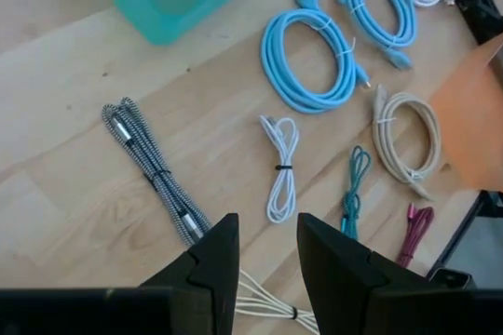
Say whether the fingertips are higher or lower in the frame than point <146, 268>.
higher
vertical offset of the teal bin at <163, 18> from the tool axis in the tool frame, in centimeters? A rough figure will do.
up by 10 cm
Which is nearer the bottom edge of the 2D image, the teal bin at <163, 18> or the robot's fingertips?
the robot's fingertips
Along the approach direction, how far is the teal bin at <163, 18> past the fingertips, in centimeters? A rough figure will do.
26 cm
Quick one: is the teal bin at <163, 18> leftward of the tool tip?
yes
